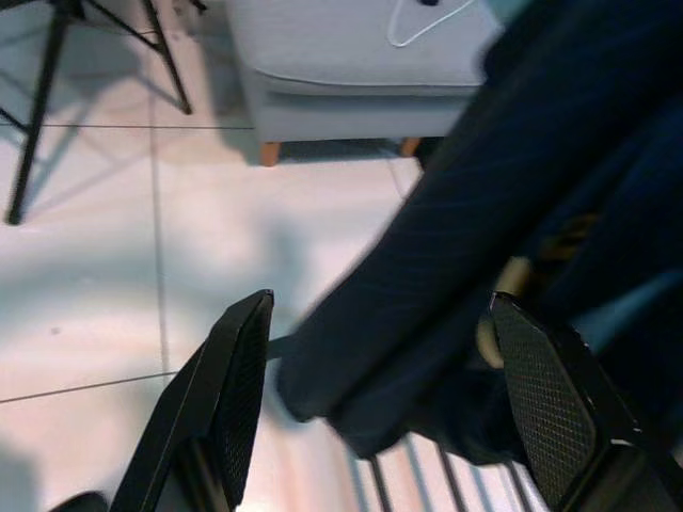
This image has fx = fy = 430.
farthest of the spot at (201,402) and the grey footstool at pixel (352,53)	the grey footstool at pixel (352,53)
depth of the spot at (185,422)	6.8 centimeters
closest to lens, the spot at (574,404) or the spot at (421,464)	the spot at (574,404)
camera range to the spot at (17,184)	69.6 centimeters
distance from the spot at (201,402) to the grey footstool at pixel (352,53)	67.9 centimeters
